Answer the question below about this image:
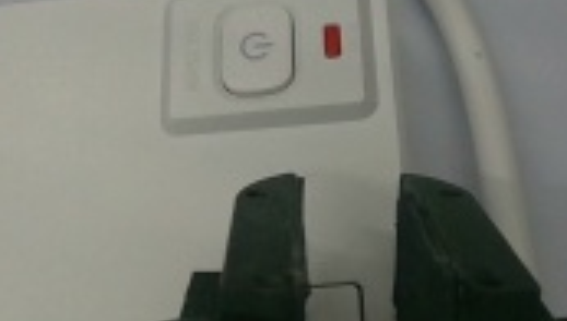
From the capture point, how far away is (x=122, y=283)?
0.397ft

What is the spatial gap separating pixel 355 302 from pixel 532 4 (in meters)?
0.082

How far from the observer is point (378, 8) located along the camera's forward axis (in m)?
0.132

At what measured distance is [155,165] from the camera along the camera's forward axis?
12.8 centimetres

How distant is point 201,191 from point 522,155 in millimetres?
65

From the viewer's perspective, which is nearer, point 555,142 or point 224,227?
point 224,227

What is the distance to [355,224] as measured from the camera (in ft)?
0.384

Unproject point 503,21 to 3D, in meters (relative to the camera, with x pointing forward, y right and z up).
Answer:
(0.154, 0.047, 0.030)

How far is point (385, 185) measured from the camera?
0.120m

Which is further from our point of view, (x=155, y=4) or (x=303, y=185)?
(x=155, y=4)

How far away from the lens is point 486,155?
13.3cm

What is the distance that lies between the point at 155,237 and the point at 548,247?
7.4cm

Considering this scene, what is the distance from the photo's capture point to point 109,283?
0.399 ft

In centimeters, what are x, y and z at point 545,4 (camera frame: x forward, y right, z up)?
(15.4, 5.6, 3.3)

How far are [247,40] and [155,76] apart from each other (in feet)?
0.061

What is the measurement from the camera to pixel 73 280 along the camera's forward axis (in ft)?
0.403

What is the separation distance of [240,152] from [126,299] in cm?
3.2

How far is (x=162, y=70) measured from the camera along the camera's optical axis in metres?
0.134

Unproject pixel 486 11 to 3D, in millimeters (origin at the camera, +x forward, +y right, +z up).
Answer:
(156, 44, 32)
